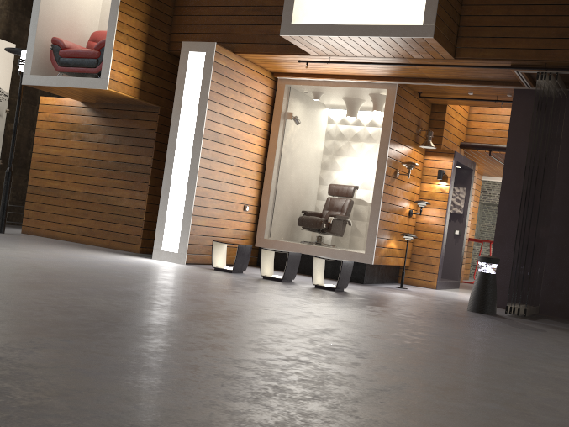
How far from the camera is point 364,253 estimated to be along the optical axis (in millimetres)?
10929

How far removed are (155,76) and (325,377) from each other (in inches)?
324

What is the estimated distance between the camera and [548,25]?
870 cm

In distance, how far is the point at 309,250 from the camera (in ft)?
37.3

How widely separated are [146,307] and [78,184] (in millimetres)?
6918

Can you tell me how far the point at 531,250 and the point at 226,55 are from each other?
496cm

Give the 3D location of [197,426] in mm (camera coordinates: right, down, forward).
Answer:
(-300, 742, 2607)

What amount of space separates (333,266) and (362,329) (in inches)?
217

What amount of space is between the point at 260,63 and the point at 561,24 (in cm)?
445

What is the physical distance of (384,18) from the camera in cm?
1054

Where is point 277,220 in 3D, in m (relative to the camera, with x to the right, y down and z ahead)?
(-0.10, 0.12, 12.07)

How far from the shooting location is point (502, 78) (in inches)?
388

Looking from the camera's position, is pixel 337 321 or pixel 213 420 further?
pixel 337 321

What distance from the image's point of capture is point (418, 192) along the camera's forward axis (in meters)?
12.3

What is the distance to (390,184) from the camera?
438 inches

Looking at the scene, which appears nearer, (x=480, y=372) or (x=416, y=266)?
(x=480, y=372)

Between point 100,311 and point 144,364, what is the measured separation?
5.21ft

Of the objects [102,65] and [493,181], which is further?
[493,181]

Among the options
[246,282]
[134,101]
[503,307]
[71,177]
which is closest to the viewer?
[246,282]

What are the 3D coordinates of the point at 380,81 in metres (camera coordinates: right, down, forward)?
(1.41, -1.94, 10.86)

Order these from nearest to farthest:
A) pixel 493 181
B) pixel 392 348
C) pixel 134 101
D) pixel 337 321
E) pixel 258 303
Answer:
1. pixel 392 348
2. pixel 337 321
3. pixel 258 303
4. pixel 134 101
5. pixel 493 181

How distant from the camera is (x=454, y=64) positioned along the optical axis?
9463 mm

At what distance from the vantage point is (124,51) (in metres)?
10.5
